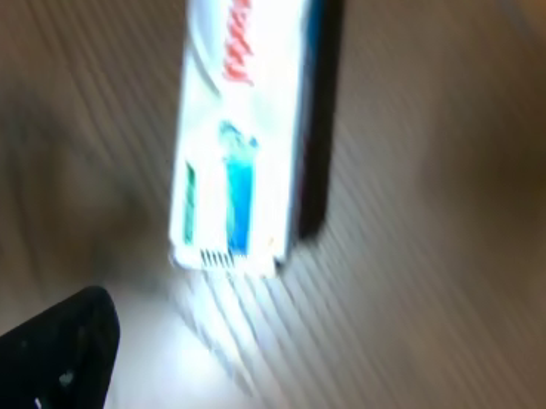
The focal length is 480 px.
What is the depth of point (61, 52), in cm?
23.1
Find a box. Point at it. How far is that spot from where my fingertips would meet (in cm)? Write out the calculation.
Where the fingertips would meet: pixel (345, 316), depth ≈ 9.5 cm
Box: pixel (253, 3), depth ≈ 18.2 cm
Ahead = object depth - fingertip depth = 18.2 - 9.5 = 8.7 cm
Right of the fingertips ≈ -3.5 cm
Down from the fingertips ≈ -8.7 cm
Total distance = √(ahead² + right² + down²) = √(8.7² + (-3.5)² + (-8.7)²) = 12.8 cm
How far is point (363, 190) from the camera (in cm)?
20.2
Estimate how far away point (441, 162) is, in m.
0.194
